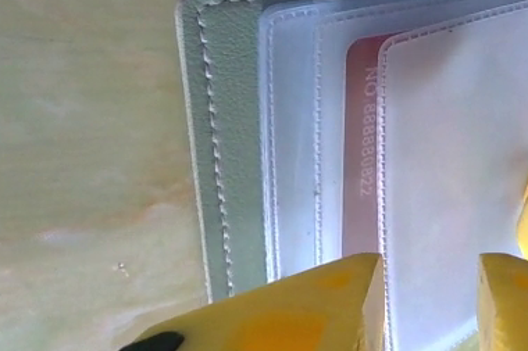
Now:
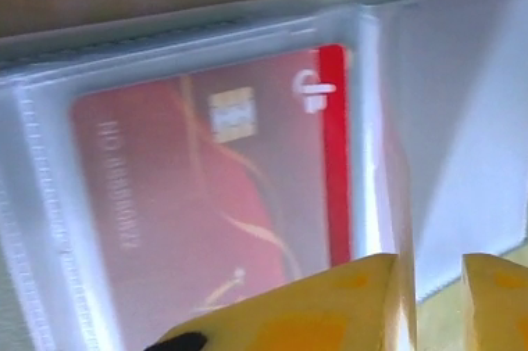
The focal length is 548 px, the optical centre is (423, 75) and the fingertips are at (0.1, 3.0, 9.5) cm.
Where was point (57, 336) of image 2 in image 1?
[284, 266]
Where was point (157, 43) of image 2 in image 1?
out of view
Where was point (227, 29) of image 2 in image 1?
out of view
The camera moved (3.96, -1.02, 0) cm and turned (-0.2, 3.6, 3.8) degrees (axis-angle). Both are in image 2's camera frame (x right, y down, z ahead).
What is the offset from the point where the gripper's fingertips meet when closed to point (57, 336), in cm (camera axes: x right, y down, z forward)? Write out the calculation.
Match in image 1: (284, 266)
Lens distortion: small
Without the rotation = (284, 266) rotated by (0.2, -3.6, -3.8) degrees = (260, 277)
Parallax in x = 260 − 57 = 203 px
Pixels from centre = 260 − 423 = -163 px
Depth = (focal length × move right − pixels from centre × move ahead) ÷ parallax = (548 × 3.96 − (-163) × 0) ÷ 203 = (2170.08 − 0) ÷ 203 = 2170.08 ÷ 203 = 10.7 cm
Right of the camera ≈ -7.3 cm
Down from the camera ≈ 5.2 cm
From the fingertips = (right, down, depth) − fingertips = (-7.3, 5.2, 10.7) − (0.1, 3.0, 9.5) = (-7.4, 2.2, 1.2) cm
Between the fingers? no
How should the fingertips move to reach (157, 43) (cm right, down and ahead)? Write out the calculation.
Match in image 1: out of view, so can't triangulate
Depth by eye ≈ 9.8 cm
Right of the camera = (x − centre x) × depth ÷ focal length = (157 − 423) × 9.8 ÷ 548 = -4.8 cm
Down from the camera = (y − centre y) × depth ÷ focal length = (43 − 75) × 9.8 ÷ 548 = -0.6 cm
From the fingertips = (right, down, depth) − fingertips = (-4.8, -0.6, 9.8) − (0.1, 3.0, 9.5) = (-4.9, -3.6, 0.3) cm
Between the fingers? no
